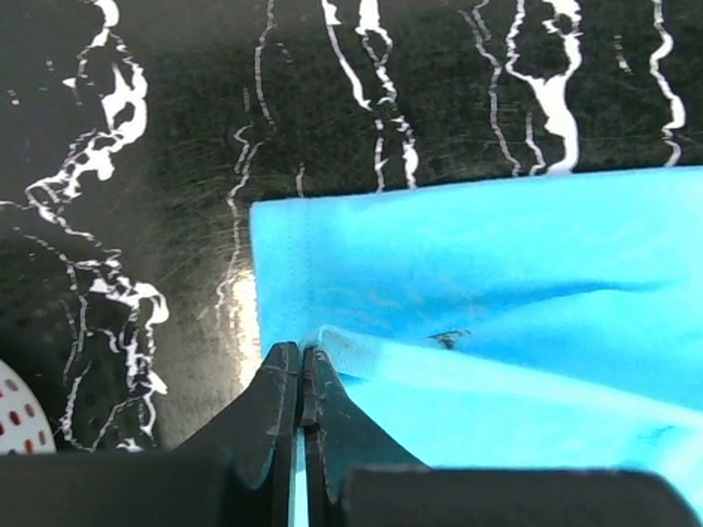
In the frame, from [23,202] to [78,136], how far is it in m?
0.033

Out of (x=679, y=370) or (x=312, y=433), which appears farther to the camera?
(x=679, y=370)

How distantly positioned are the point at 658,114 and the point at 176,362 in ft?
0.631

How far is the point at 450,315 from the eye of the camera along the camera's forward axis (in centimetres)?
20.8

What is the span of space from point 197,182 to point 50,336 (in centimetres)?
8.4

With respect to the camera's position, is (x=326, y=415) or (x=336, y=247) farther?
(x=336, y=247)

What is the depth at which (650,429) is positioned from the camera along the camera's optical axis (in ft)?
0.678

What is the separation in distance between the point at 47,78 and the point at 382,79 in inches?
4.76

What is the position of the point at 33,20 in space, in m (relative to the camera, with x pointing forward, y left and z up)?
(0.203, 0.114, 0.087)

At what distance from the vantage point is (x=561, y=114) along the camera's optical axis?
0.206 meters

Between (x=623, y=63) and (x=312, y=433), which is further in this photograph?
(x=623, y=63)

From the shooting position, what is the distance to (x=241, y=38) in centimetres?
20.4

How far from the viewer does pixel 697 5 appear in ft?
0.660

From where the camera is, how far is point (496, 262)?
20.8 centimetres

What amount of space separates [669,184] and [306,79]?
0.422 ft

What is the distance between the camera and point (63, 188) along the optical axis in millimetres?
210

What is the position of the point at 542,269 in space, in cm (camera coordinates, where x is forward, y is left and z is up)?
(20.7, -6.6, -0.2)

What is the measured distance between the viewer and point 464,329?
0.680 ft

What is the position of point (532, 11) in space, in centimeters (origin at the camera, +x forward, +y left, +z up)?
(20.2, -6.0, 8.4)

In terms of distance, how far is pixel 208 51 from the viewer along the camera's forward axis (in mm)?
204

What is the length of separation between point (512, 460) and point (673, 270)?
0.086 metres
